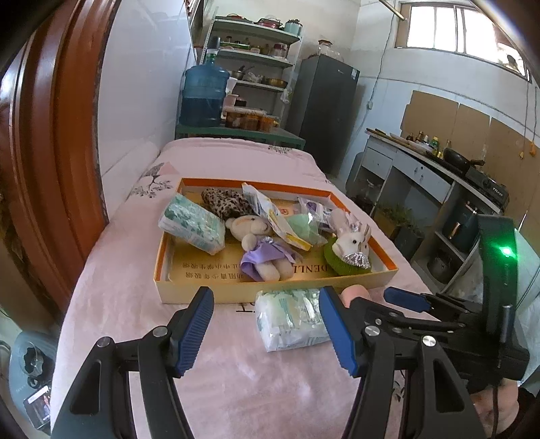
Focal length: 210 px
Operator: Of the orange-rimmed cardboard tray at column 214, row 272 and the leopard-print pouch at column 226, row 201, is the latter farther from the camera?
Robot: yes
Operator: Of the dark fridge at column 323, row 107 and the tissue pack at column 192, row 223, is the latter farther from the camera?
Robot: no
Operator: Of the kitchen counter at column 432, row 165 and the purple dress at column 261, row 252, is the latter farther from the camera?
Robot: no
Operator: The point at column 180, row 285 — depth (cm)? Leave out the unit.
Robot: 16.8
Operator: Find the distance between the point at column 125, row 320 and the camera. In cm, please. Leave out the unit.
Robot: 14.9
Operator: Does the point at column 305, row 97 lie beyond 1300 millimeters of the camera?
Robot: yes
